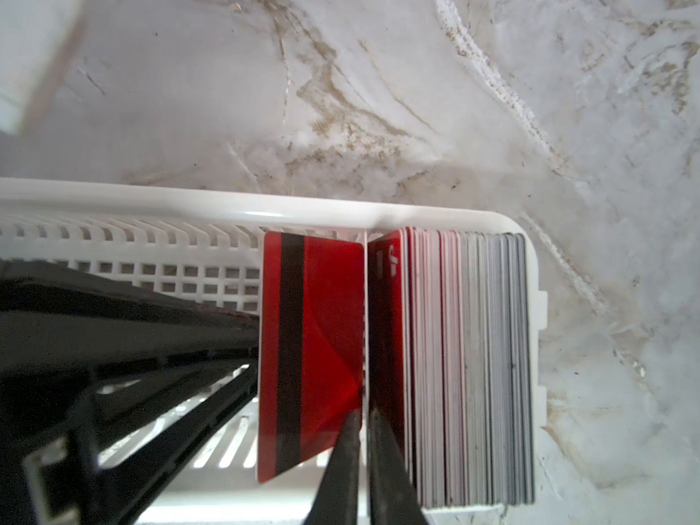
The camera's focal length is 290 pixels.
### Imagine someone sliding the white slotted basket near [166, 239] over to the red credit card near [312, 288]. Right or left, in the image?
right

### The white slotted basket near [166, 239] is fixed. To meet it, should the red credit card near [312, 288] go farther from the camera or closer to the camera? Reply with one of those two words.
farther

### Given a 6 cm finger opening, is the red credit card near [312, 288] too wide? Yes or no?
no

